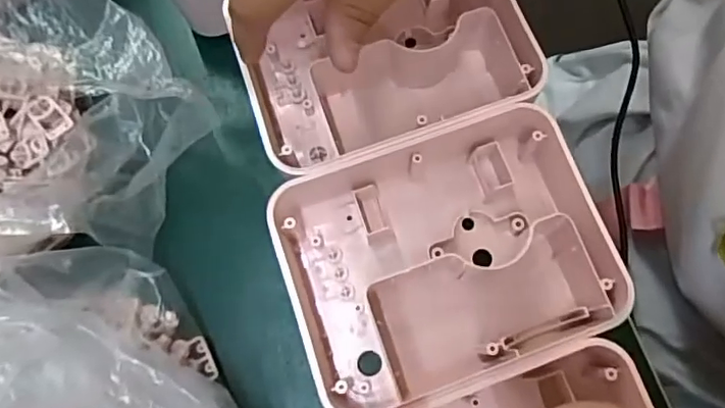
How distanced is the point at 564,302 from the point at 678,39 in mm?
164

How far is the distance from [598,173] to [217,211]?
25.3 centimetres

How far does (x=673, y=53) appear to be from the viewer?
30.5 centimetres

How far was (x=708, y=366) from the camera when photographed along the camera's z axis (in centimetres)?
33.2

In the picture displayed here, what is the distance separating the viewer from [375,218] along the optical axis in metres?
0.270

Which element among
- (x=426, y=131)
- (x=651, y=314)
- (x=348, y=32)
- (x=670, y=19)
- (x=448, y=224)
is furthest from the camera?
(x=651, y=314)

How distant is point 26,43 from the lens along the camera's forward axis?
0.809 feet

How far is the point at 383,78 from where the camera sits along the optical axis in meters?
0.288

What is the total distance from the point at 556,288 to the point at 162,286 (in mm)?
171

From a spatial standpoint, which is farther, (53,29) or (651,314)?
(651,314)

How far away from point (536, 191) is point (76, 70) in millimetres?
207

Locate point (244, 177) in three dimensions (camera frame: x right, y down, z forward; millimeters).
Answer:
(-57, -13, 284)

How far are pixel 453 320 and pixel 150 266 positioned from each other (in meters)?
0.132

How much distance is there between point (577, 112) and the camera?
0.411m

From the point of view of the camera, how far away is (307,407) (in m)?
0.257

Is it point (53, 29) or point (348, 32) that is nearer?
point (348, 32)

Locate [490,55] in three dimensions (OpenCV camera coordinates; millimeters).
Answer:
(65, -74, 284)

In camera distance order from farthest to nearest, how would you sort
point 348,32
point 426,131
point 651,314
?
point 651,314
point 426,131
point 348,32

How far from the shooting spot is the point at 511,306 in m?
0.259

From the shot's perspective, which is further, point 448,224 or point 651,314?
point 651,314

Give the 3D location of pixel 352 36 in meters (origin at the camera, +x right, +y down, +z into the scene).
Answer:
(-0.004, -0.065, 0.223)

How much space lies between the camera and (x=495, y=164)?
0.898 feet

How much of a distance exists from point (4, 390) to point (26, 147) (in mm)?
118
